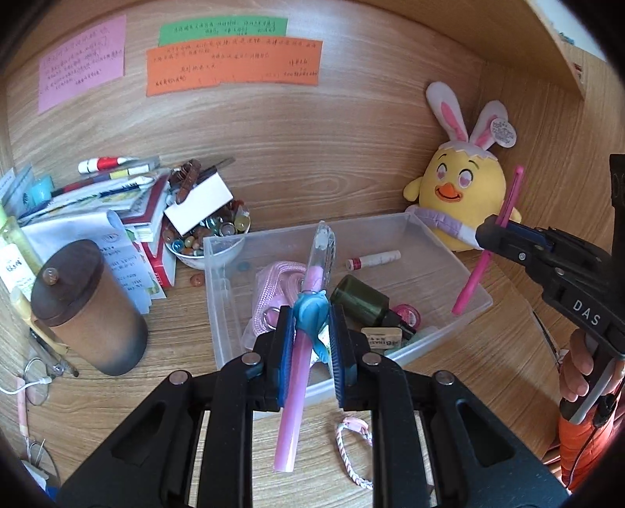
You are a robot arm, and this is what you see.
Need depth of point 195,103 from the camera. Answer in a sentence.
From where the picture was taken, point 195,103 is about 21.4 cm away.

Is point 496,191 more distant from the camera than 20 cm? True or false?
true

For point 269,309 and point 250,310, which is farther from the camera? Answer in a sentence.
Of the pair point 269,309 and point 250,310, the one farther out is point 250,310.

Tell me the distance from the camera to point 340,61. Answer in a sentence.
The camera is separated from point 340,61 by 23.2 cm.

Depth of point 491,247 from the viewer? Answer in a sentence.
The camera's distance to point 491,247 comes out to 12.8 cm.

what depth is point 400,329 at
Answer in a sentence.
The photo places point 400,329 at a depth of 21.5 cm.

Find the distance between point 400,329 and point 269,309. Answer in a sentence.
Measured point to point, point 400,329 and point 269,309 are 12.7 cm apart.

